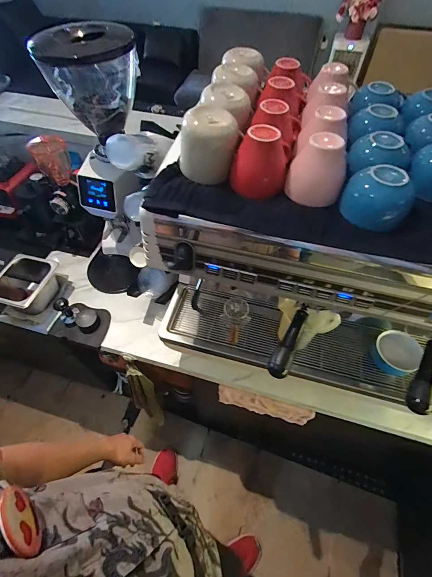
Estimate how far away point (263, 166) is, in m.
0.403
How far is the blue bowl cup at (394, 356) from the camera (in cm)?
63.4
